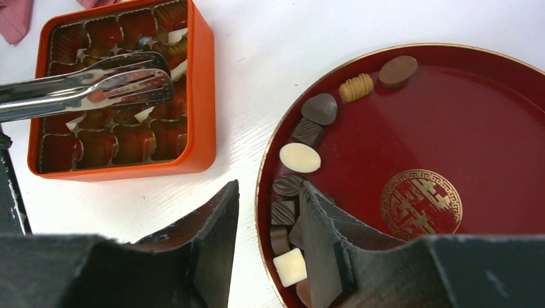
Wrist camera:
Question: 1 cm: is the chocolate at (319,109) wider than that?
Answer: yep

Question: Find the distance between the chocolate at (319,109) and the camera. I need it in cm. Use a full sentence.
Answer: Measured from the camera, the chocolate at (319,109) is 26.9 cm away.

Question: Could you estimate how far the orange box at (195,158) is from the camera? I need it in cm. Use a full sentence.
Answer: The orange box at (195,158) sits 26.5 cm from the camera.

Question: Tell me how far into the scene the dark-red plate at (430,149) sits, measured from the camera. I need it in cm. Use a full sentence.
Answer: The range from the camera to the dark-red plate at (430,149) is 26.1 cm.

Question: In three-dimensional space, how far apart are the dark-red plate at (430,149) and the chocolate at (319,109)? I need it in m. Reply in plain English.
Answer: Straight-line distance, the dark-red plate at (430,149) to the chocolate at (319,109): 0.111 m.

